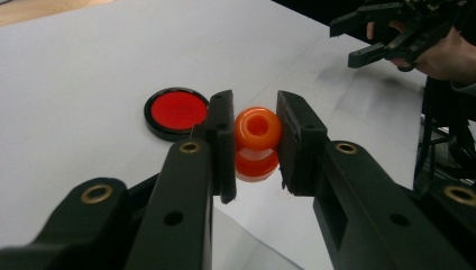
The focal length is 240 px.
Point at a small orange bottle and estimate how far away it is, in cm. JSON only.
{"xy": [256, 122], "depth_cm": 10.4}
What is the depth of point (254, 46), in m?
0.386
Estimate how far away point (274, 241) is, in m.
0.191
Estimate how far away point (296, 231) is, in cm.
20.0
